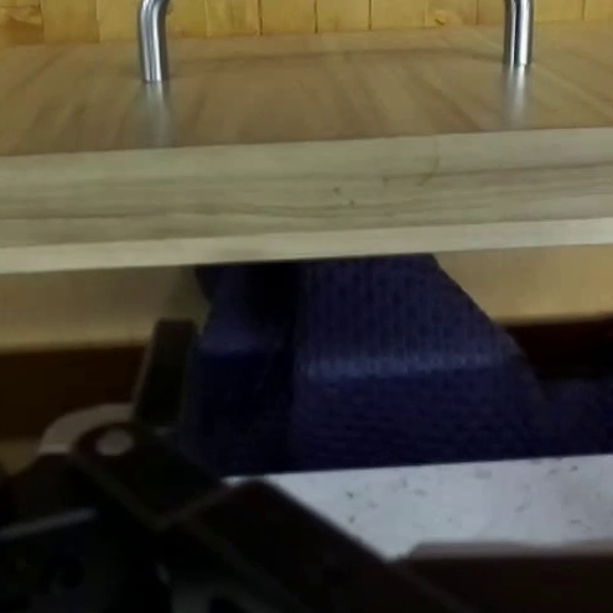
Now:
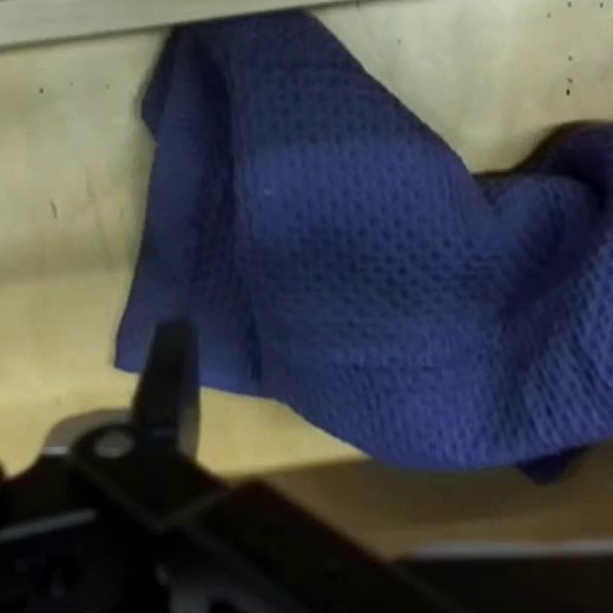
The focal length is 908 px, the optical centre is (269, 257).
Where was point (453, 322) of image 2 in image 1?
hidden
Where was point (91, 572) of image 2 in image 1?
on the gripper
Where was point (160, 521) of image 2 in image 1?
on the gripper
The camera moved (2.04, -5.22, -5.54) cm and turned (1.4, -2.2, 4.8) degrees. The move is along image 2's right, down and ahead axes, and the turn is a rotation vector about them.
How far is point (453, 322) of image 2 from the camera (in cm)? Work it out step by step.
Same point in image 1: hidden, so can't triangulate
Depth by eye ≈ 29.4 cm
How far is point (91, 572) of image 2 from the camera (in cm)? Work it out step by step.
Same point in image 1: it moves with the camera, so can't triangulate
Depth by eye ≈ 11.8 cm
